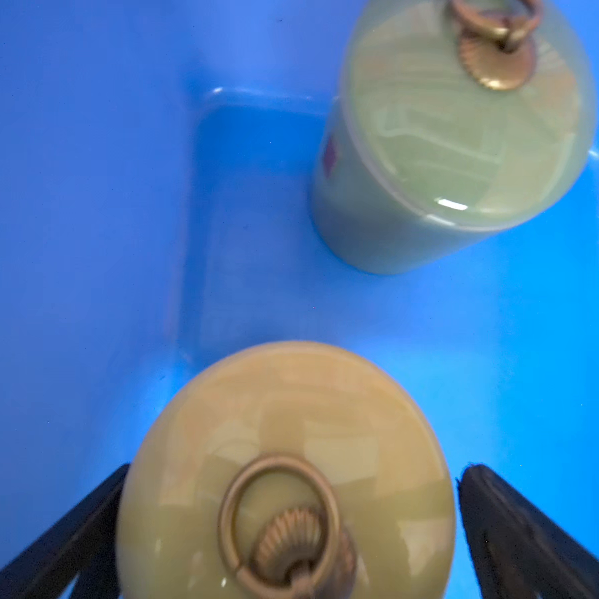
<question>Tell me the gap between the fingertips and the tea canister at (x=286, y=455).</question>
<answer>My estimate: 37 mm.</answer>
